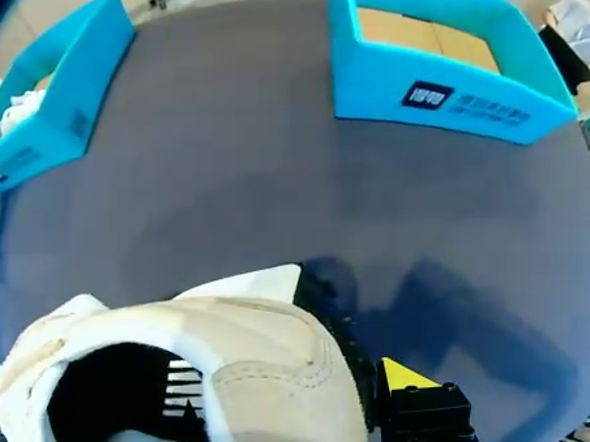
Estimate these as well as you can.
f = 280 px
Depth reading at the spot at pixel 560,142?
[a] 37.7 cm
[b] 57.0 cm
a
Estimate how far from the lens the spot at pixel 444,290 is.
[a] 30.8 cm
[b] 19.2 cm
a
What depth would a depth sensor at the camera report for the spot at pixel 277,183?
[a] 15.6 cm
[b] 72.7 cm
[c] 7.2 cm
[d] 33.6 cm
d
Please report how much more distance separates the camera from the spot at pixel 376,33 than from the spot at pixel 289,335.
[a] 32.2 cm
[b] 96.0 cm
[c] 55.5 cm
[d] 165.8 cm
a
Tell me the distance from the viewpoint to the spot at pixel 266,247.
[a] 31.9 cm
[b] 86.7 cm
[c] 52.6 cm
a
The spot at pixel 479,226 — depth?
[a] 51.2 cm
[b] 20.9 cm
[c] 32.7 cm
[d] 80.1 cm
c
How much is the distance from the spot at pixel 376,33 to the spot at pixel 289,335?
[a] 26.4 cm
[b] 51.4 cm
b
